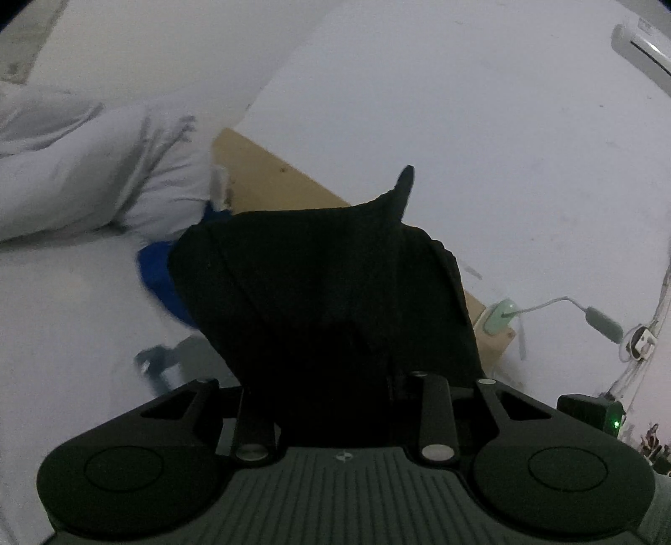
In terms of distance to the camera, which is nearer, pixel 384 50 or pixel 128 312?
pixel 128 312

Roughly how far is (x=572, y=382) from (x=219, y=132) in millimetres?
1695

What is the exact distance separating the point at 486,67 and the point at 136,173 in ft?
3.742

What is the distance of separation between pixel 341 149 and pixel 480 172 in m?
0.499

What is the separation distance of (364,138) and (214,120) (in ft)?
2.303

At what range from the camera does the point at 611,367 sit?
0.686 m

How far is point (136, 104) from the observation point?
1.703ft

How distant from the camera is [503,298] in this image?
2.765 ft

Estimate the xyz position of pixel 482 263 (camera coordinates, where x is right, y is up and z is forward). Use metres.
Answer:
(0.402, 0.066, 0.872)

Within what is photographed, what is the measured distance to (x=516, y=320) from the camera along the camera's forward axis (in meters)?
0.817

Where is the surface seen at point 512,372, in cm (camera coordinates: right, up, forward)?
(48.7, -25.6, 81.4)

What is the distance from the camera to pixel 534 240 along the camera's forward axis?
80.6cm

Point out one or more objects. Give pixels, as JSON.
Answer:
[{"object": "bed", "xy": [62, 313]}]

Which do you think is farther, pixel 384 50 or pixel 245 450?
pixel 384 50

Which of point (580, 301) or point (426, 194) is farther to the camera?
point (426, 194)

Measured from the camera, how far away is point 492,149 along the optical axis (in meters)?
0.854

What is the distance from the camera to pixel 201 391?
90 mm

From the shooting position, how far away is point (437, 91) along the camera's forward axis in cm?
92.3
